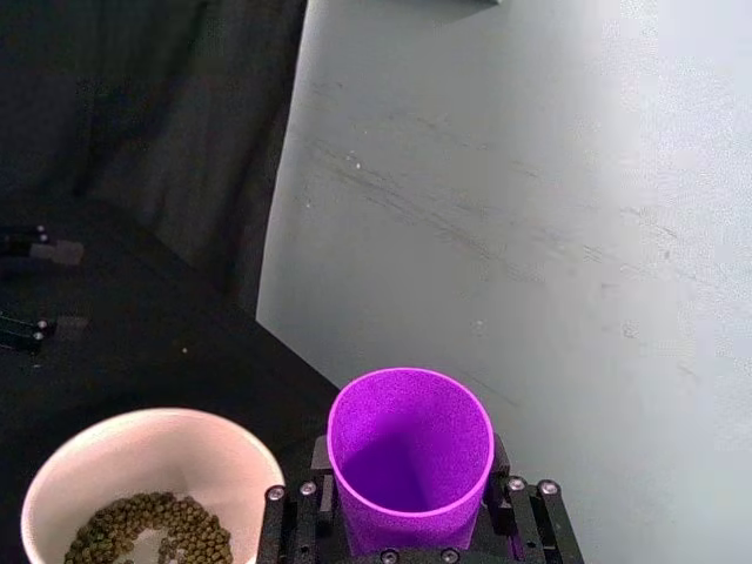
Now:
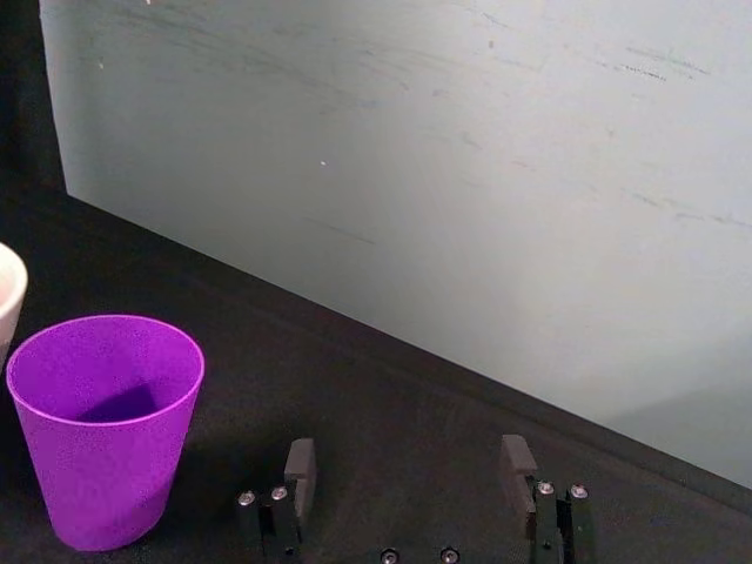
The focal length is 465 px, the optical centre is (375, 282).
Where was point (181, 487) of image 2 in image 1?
out of view
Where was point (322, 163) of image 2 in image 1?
[479, 322]
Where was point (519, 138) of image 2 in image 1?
[687, 345]
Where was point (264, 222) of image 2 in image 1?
[415, 359]
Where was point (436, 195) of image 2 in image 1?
[588, 377]
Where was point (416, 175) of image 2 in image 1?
[570, 354]
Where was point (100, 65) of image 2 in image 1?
[308, 204]
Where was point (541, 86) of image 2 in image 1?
[717, 302]
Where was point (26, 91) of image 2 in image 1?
[253, 223]
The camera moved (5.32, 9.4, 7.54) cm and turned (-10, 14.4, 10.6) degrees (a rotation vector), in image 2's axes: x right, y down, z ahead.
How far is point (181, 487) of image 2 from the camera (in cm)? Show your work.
In image 1: out of view, so can't triangulate
Depth ≈ 24.0 cm
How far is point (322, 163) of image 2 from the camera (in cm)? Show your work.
In image 1: (479, 322)
Lens distortion: small
Without the rotation = (479, 322) rotated by (10, -14.4, -10.6) degrees = (359, 232)
Parallax in y = 232 - 163 = 69 px
Pixels from centre = 232 - 282 = -50 px
Depth = (focal length · move down - pixels from centre · move ahead) / parallax = (465 · 9.4 - (-50) · 7.54) / 69 = (4371 - (-377)) / 69 = 4748 / 69 = 68.8 cm
